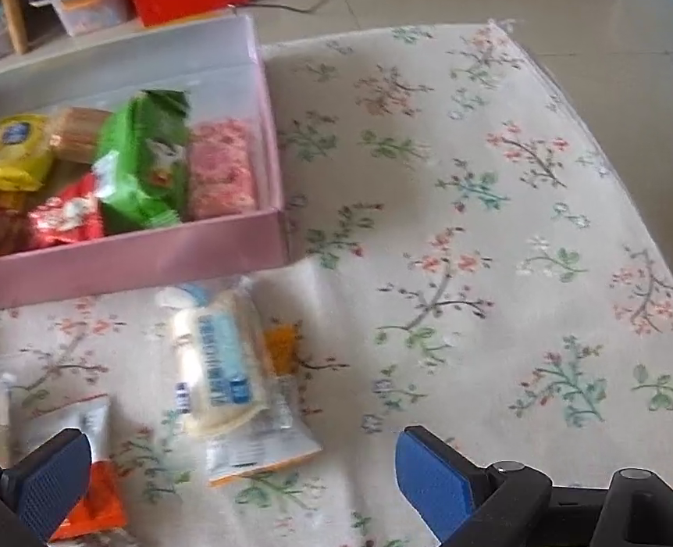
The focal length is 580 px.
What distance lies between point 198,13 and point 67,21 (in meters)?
0.28

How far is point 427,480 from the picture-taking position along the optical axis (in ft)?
0.37

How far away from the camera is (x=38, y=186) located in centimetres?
31.9

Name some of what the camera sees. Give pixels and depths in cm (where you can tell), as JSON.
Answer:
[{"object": "pink box", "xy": [88, 269], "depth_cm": 28.2}, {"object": "orange pack", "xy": [92, 512]}, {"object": "bread pack", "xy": [221, 359], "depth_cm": 24.3}]

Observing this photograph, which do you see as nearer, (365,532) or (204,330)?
(365,532)

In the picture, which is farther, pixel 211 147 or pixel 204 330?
pixel 211 147

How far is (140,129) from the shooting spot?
11.77 inches

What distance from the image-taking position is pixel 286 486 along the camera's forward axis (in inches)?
9.40

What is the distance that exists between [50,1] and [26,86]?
752mm

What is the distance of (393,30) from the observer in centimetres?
42.7

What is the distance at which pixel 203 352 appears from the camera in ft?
0.81

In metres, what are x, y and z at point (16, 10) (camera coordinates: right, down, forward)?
(-0.621, -0.544, 0.962)

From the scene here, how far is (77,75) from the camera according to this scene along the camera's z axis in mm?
385

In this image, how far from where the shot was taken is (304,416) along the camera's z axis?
0.842ft

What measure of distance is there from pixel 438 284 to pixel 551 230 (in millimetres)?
76

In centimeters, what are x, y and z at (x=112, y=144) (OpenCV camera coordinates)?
(-12.3, -7.3, 30.3)

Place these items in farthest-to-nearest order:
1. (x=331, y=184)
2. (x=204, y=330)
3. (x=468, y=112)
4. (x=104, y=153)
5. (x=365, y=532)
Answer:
1. (x=468, y=112)
2. (x=331, y=184)
3. (x=104, y=153)
4. (x=204, y=330)
5. (x=365, y=532)

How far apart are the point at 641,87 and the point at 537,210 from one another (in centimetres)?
75.2
